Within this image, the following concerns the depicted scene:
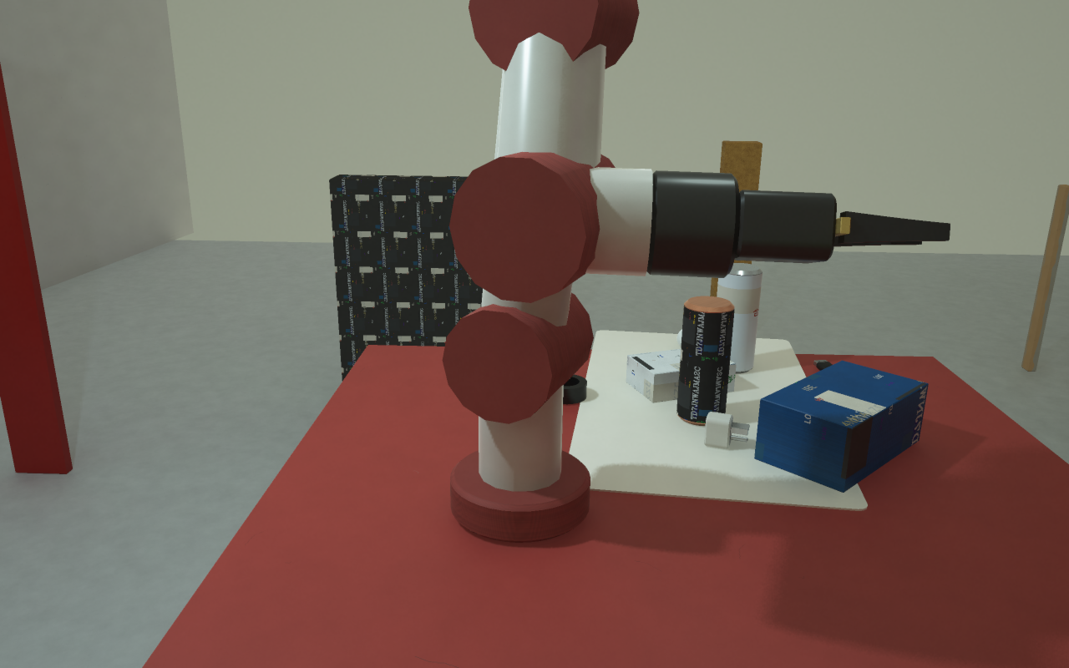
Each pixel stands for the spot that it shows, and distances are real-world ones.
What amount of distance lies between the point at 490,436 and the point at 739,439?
29.5 cm

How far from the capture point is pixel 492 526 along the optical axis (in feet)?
2.215

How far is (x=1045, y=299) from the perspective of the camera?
3198 millimetres

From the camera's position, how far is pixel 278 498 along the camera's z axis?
0.749 m

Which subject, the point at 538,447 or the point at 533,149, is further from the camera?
the point at 538,447

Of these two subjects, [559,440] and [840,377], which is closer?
[559,440]

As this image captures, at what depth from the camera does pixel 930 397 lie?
0.995 m

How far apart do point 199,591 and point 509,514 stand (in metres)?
0.238

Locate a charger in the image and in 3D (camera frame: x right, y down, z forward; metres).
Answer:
(723, 430), at (0.191, 0.098, 0.841)

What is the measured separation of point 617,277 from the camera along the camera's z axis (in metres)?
4.679

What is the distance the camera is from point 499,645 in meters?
0.563

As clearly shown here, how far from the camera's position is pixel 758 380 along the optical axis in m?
1.037

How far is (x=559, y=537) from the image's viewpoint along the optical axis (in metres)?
0.691

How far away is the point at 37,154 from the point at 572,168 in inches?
179.91

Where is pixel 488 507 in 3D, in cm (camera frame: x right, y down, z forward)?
(-3.7, 14.0, 67.2)

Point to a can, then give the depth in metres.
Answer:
[704,358], 0.876 metres

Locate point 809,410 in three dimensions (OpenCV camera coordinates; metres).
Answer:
(0.259, 0.072, 0.782)

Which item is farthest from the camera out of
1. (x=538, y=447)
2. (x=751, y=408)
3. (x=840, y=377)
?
(x=751, y=408)

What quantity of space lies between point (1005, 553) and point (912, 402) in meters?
0.191
